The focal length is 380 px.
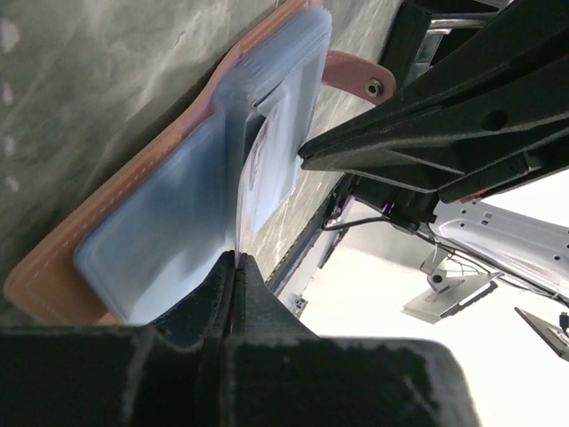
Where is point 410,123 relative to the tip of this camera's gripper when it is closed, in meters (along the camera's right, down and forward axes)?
(0.071, -0.057, 0.020)

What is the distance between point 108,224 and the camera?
0.09 m

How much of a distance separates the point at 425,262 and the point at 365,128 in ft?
3.29

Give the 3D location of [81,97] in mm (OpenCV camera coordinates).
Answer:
(-45, -26, 81)

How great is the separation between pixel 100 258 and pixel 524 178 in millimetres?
187

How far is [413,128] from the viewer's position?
167 mm

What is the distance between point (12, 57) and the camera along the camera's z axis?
6.4 centimetres

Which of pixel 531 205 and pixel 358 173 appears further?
pixel 531 205

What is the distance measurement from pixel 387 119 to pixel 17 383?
0.17 metres

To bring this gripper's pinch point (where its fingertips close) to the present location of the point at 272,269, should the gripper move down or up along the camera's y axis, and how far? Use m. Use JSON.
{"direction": "down", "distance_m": 0.041}

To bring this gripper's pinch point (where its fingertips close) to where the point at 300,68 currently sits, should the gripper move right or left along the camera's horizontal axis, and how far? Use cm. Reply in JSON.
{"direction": "right", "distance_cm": 2.4}

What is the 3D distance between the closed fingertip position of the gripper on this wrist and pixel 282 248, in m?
0.26

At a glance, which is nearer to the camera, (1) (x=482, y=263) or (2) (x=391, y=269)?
(1) (x=482, y=263)

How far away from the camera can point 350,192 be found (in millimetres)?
622

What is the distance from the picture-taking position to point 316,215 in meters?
0.51

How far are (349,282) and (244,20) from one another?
1325mm

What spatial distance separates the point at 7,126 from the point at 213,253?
102 mm

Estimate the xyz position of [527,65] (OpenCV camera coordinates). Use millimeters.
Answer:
(93, -57, 154)

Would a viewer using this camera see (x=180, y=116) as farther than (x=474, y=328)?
No

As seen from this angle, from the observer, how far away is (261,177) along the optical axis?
160mm

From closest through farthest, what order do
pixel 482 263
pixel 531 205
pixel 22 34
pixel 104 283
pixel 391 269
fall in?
pixel 22 34 → pixel 104 283 → pixel 531 205 → pixel 482 263 → pixel 391 269

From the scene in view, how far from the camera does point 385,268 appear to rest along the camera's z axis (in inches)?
54.85

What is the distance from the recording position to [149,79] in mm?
99

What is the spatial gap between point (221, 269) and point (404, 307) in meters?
1.26

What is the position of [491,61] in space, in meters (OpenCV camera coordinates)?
(0.081, -0.059, 0.156)

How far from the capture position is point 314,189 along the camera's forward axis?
405 mm

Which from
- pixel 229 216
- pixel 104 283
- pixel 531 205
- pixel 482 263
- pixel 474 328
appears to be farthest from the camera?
pixel 474 328
